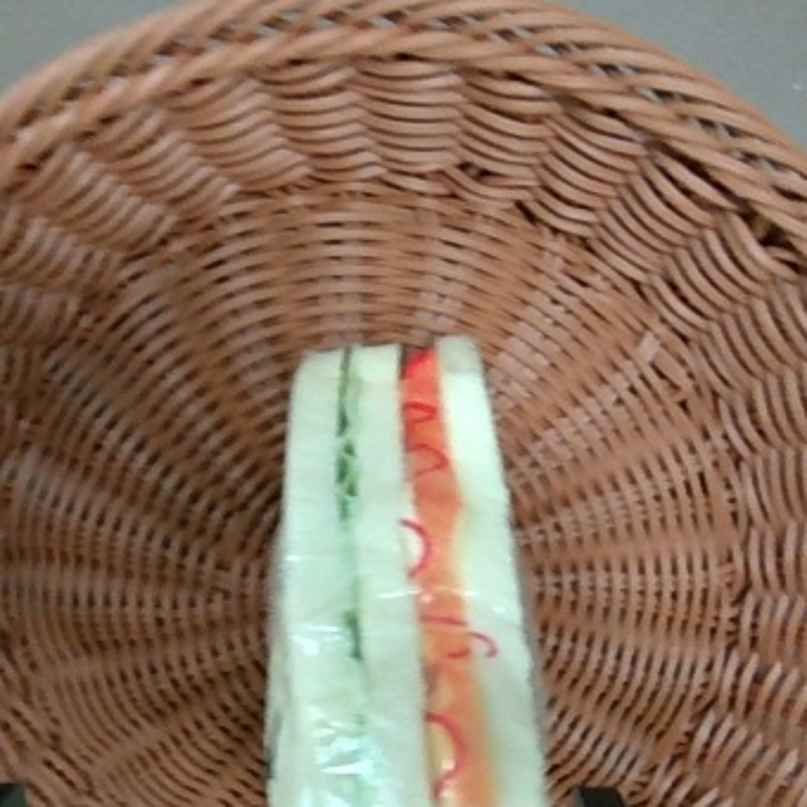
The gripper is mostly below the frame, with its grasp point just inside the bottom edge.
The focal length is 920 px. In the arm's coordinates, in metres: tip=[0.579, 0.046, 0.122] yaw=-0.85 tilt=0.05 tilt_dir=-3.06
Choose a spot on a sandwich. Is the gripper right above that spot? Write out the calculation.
Sandwich: at (402, 663)
Going straight down, the gripper lands at: (312, 767)
Offset right in the image ≈ 0.017 m
Offset up in the image ≈ 0.015 m
Image right, in the arm's axes = (cos(yaw), sin(yaw)) = (cos(-0.85), sin(-0.85)) = (0.660, -0.751)
Image up, in the arm's axes = (-sin(yaw), cos(yaw)) = (0.751, 0.660)
Move = offset right × image right + offset up × image up = 0.017 × (0.660, -0.751) + 0.015 × (0.751, 0.660) = (0.022, -0.003) m
Goal = tip + move = (0.579, 0.046) + (0.022, -0.003) = (0.601, 0.043) m
Length of the move = √(0.022² + (-0.003)²) = 0.022 m
Lined up (within 0.02 m)? 0.022 ≥ 0.02, so no
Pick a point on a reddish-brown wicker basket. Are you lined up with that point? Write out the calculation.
Reddish-brown wicker basket: at (36, 399)
Going straight down, the gripper lands at: (312, 767)
Offset right in the image ≈ -0.085 m
Offset up in the image ≈ 0.062 m
Image right, in the arm's axes = (cos(yaw), sin(yaw)) = (cos(-0.85), sin(-0.85)) = (0.660, -0.751)
Image up, in the arm's axes = (-sin(yaw), cos(yaw)) = (0.751, 0.660)
Move = offset right × image right + offset up × image up = -0.085 × (0.660, -0.751) + 0.062 × (0.751, 0.660) = (-0.010, 0.105) m
Goal = tip + move = (0.579, 0.046) + (-0.010, 0.105) = (0.569, 0.151) m
Length of the move = √((-0.010)² + 0.105²) = 0.105 m
Lined up (within 0.02 m)? 0.105 ≥ 0.02, so no
